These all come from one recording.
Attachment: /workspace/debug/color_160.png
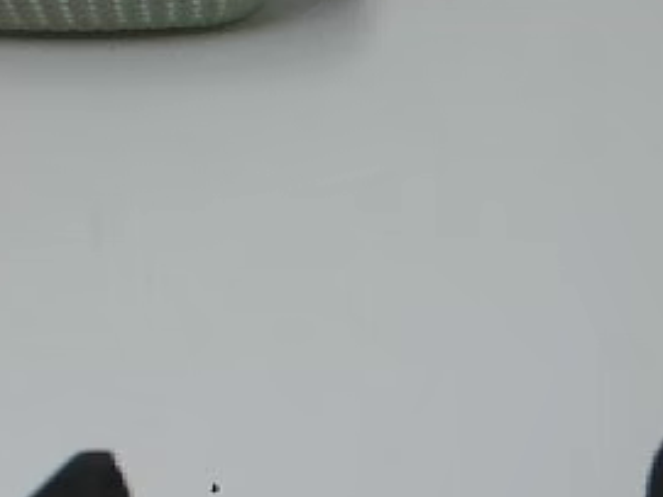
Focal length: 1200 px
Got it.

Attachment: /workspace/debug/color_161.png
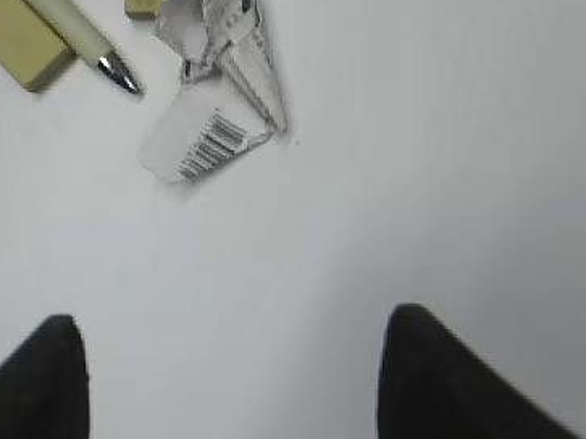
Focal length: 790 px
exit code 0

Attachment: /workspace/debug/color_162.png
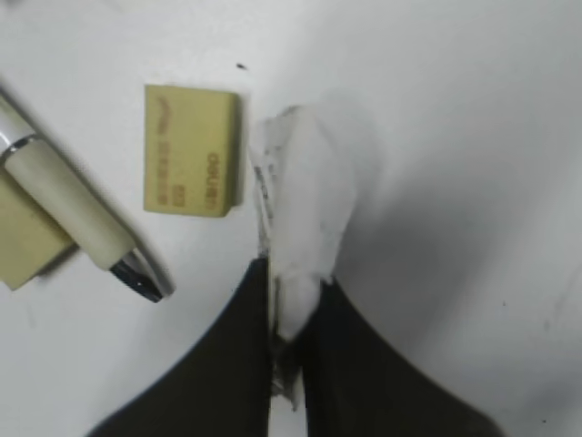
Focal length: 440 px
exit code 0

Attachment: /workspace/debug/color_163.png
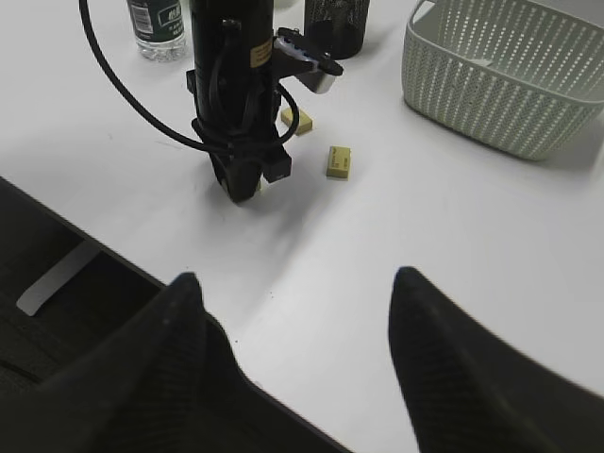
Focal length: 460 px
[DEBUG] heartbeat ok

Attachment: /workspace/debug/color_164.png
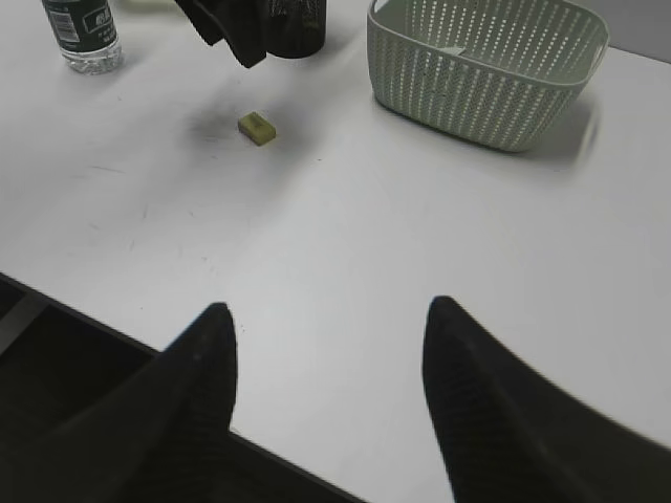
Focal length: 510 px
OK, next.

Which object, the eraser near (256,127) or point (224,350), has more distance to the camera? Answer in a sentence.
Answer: It would be the eraser near (256,127).
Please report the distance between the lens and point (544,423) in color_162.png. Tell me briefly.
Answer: Depth: 13.7 cm.
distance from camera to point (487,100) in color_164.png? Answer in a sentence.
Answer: It's 44.7 cm away.
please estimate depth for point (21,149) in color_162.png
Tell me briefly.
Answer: Maybe 11.1 cm.
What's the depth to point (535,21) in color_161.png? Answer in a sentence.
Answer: I'd say 27.9 cm.
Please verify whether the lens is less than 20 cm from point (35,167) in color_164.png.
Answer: No.
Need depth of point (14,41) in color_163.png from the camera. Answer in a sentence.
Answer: It's roughly 57.0 cm from the lens.
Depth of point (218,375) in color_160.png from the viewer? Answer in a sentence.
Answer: The depth is 40.1 cm.
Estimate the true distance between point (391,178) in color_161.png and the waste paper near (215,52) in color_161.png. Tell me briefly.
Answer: Looks like 7.5 cm.
